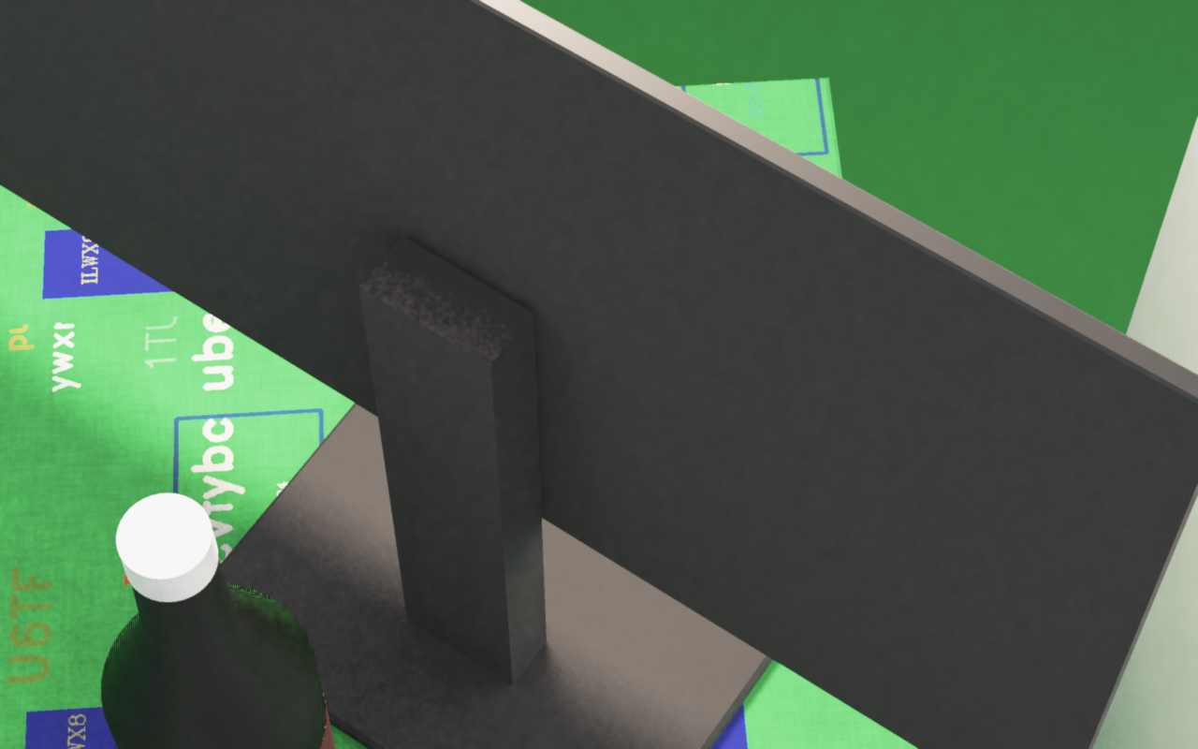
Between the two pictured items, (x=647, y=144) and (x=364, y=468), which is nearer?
(x=647, y=144)

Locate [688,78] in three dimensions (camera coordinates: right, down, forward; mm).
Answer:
(71, -235, 2172)

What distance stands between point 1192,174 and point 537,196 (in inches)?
24.92

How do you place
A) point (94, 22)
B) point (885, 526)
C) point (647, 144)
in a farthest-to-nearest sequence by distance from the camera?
point (94, 22), point (885, 526), point (647, 144)

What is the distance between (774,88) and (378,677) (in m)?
0.358

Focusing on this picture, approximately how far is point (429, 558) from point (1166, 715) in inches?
23.50

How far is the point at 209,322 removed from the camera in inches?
49.30

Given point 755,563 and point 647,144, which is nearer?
point 647,144

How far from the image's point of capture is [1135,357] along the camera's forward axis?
2.422ft

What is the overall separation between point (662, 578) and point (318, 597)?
19.6 centimetres

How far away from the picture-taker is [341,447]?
3.967 feet

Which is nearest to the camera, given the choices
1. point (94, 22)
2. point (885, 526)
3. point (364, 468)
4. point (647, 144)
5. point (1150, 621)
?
point (647, 144)

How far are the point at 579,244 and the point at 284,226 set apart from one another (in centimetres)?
16.8

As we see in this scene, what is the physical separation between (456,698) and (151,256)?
0.224 meters

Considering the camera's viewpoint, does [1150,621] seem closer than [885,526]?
No

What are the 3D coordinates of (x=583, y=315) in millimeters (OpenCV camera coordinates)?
(-5, -20, 911)

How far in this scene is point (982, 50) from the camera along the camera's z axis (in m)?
2.186

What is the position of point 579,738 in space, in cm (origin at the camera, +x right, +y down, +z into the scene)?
(-0.8, 15.1, 114.1)

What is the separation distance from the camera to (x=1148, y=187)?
2.120m

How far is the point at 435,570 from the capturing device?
110.1 centimetres

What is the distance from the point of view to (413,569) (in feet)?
3.662

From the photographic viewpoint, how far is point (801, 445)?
0.888 metres

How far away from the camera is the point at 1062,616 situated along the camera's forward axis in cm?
87.0
